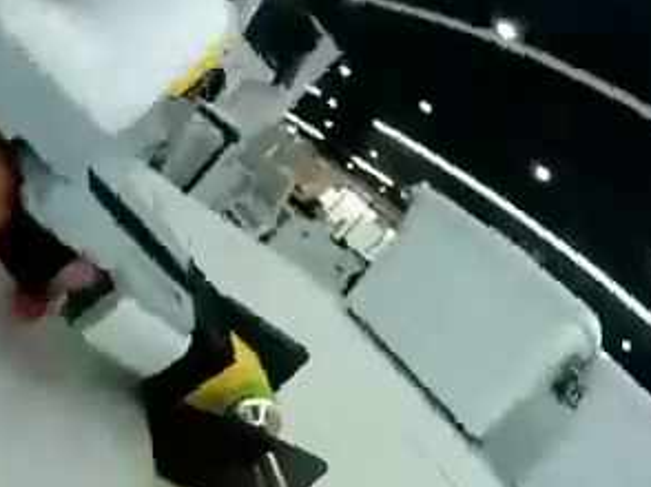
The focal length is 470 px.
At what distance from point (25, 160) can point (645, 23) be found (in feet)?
9.996

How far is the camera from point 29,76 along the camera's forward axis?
89mm

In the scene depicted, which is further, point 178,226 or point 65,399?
point 178,226

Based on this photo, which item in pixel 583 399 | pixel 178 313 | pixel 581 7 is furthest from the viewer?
pixel 581 7

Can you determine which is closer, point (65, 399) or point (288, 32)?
point (65, 399)

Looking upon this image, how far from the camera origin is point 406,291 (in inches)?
32.16

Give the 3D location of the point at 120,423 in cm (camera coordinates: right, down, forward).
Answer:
(-7.2, 6.2, 14.3)

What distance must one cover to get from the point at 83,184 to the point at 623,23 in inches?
121.96

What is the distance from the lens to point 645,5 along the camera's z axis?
1.939 m

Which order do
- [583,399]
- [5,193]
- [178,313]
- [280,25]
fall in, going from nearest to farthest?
1. [5,193]
2. [178,313]
3. [583,399]
4. [280,25]

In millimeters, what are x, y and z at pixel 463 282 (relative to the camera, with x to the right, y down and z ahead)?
(231, 62, 754)

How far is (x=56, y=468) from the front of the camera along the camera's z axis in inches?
4.01

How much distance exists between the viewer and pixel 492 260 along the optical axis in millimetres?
733

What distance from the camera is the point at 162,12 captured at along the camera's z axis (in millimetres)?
103

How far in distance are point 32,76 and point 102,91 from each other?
0.019 metres

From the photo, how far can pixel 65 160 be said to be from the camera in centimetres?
10.4

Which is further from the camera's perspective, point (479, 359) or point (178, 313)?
point (479, 359)

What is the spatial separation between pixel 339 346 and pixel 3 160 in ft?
1.629

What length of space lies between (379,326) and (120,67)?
0.770 meters

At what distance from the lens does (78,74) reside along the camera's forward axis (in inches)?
3.73

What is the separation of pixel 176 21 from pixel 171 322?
84mm

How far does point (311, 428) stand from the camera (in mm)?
270

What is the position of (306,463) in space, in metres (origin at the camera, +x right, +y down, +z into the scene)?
(-0.006, 0.071, 0.139)
